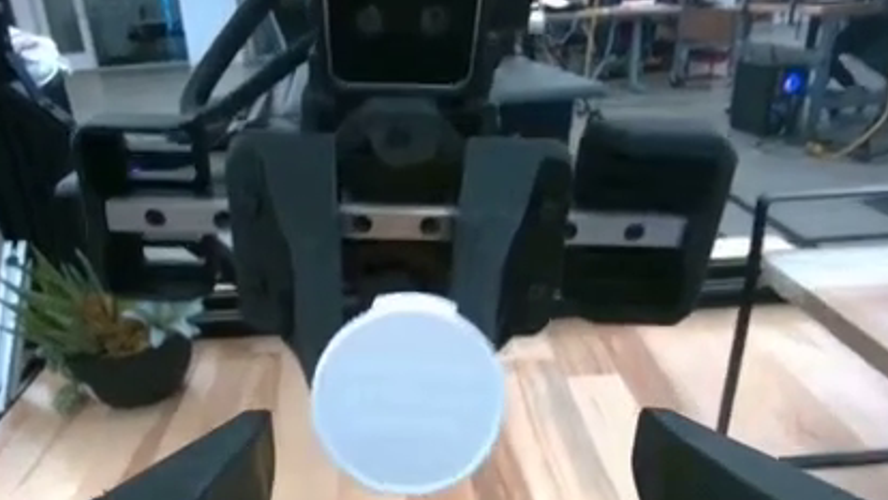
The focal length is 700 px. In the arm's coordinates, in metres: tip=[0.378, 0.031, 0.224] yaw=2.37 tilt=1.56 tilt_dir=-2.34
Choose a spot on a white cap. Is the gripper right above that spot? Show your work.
White cap: pixel (410, 370)
Going straight down, the gripper lands at: (461, 439)
Gap right in the picture: about -0.008 m
Gap up in the picture: about -0.012 m, ignoring height (the point only appears above the landing spot because of the viewpoint)
Picture right, in the arm's axes = (cos(yaw), sin(yaw)) = (cos(2.37), sin(2.37)) = (-0.717, 0.697)
Picture up, in the arm's axes = (-sin(yaw), cos(yaw)) = (-0.697, -0.717)
Move = gap right * picture right + gap up * picture up = -0.008 * (-0.717, 0.697) + (-0.012) * (-0.697, -0.717) = (0.014, 0.003) m
Goal = tip + move = (0.378, 0.031) + (0.014, 0.003) = (0.392, 0.034) m
Length of the move = sqrt(0.014^2 + 0.003^2) = 0.014 m
Lined up (within 0.02 m)? 0.014 < 0.02, so yes
